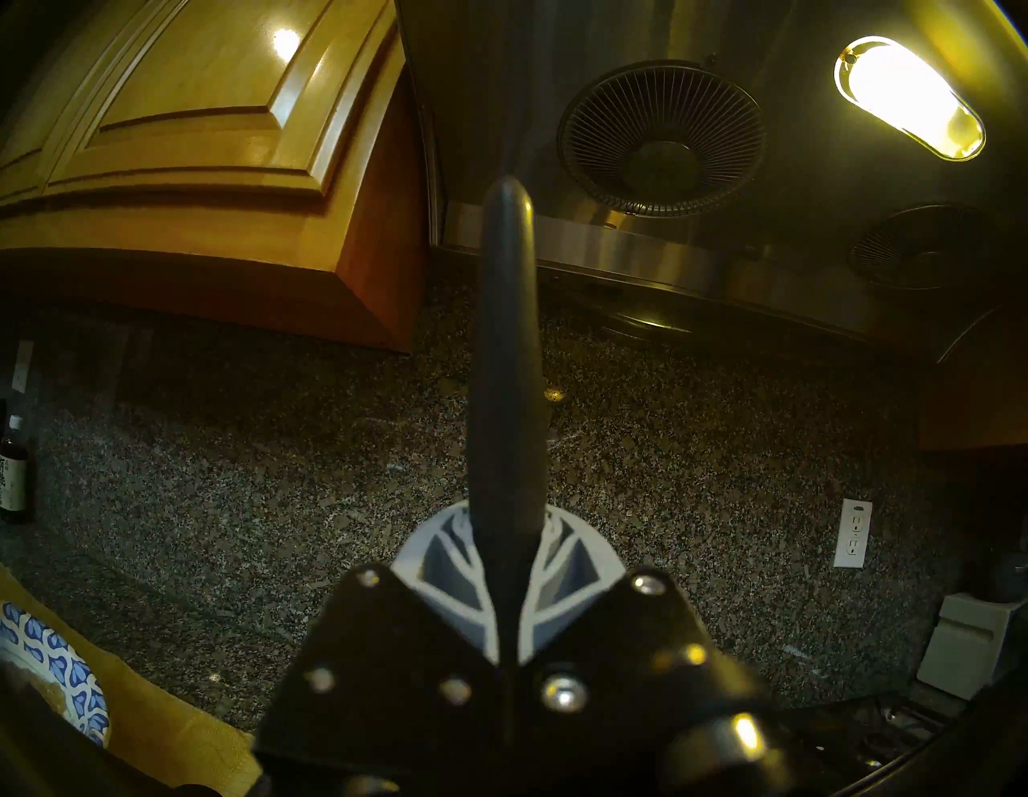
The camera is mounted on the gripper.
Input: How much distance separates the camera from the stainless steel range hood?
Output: 34.8 cm
